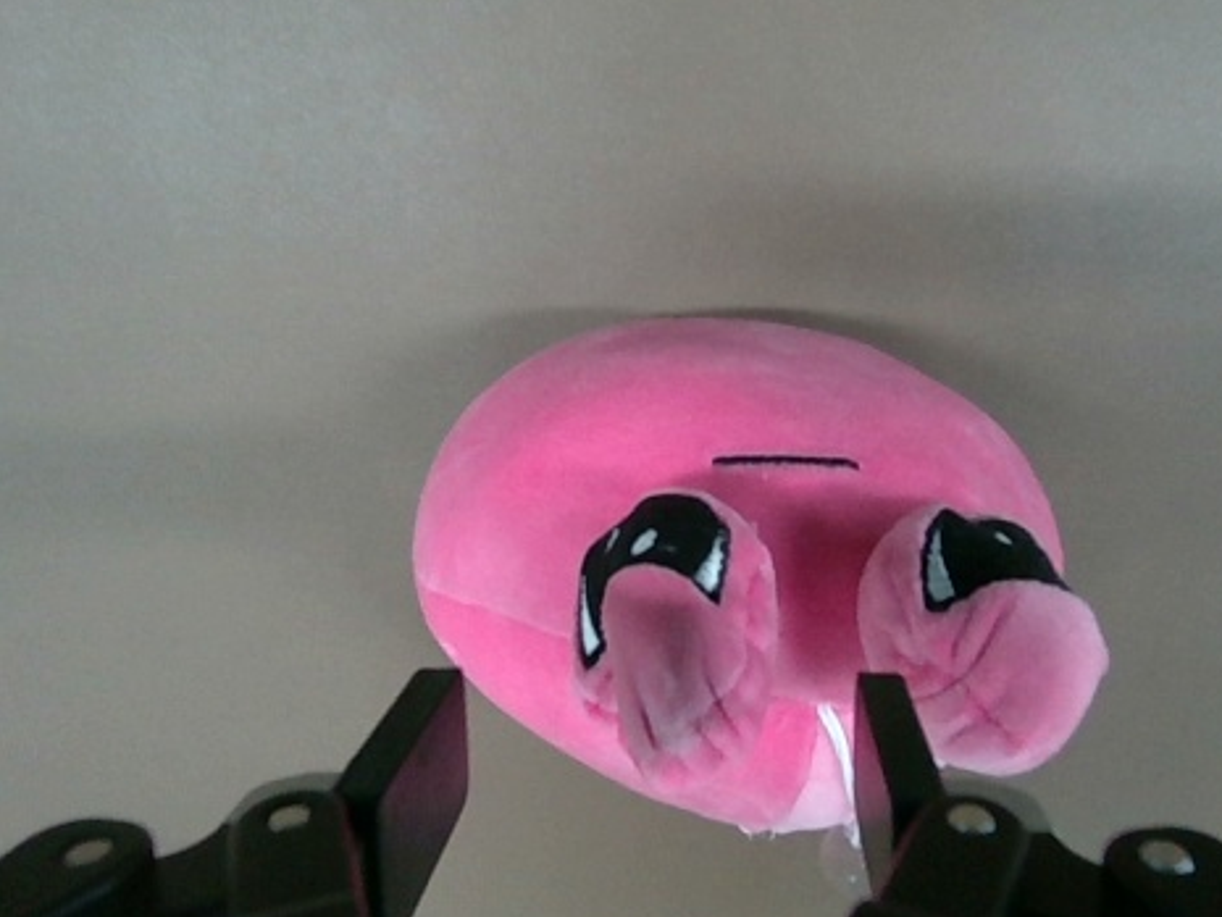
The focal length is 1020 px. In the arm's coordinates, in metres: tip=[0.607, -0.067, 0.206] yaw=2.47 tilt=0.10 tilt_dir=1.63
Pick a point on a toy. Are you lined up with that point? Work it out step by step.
Toy: pixel (713, 521)
Where the gripper would land: (655, 684)
Gap right in the image ≈ 0.013 m
Gap up in the image ≈ 0.023 m
Image right, in the arm's axes = (cos(yaw), sin(yaw)) = (cos(2.47), sin(2.47)) = (-0.783, 0.622)
Image up, in the arm's axes = (-sin(yaw), cos(yaw)) = (-0.622, -0.783)
Move = gap right · image right + gap up · image up = 0.013 · (-0.783, 0.622) + 0.023 · (-0.622, -0.783) = (-0.024, -0.010) m
Target = tip + move = (0.607, -0.067) + (-0.024, -0.010) = (0.583, -0.077) m
Length of the move = √((-0.024)² + (-0.010)²) = 0.026 m
Lined up (within 0.02 m)? 0.026 ≥ 0.02, so no
